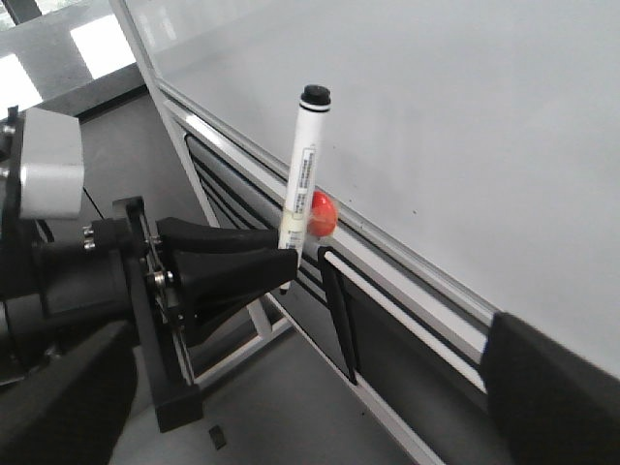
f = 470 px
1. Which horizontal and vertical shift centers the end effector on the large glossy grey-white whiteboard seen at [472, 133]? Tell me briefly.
Shift it 0.084 m right and 0.027 m up.
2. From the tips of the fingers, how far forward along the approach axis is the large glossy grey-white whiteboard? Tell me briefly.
Approximately 0.150 m.
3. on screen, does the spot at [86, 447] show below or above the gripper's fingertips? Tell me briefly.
In the 2D image, the spot at [86, 447] is below the gripper's fingertips.
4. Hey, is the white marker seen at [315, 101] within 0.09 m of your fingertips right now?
no
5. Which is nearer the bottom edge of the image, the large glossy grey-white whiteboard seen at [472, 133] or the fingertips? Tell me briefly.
The fingertips are nearer the bottom of the image than the large glossy grey-white whiteboard seen at [472, 133].
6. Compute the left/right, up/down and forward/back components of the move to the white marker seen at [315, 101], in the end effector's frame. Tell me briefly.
Shift 0.002 m right, 0.046 m up and 0.126 m forward.
